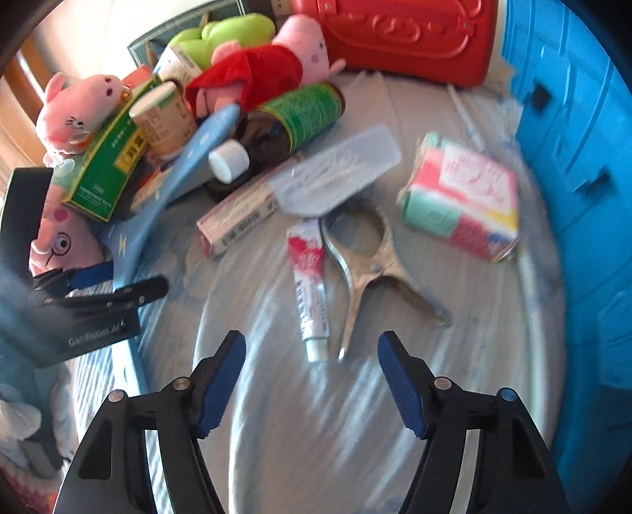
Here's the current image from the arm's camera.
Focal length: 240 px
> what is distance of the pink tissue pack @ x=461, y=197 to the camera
12.3 centimetres
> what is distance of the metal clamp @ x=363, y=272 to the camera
13.9 centimetres
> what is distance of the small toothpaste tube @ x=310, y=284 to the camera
14.9 centimetres
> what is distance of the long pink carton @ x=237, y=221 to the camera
16.8 centimetres
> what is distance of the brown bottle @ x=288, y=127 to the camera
16.1 centimetres
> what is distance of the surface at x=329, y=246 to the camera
15.1 centimetres
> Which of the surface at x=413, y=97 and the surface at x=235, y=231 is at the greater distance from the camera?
the surface at x=413, y=97
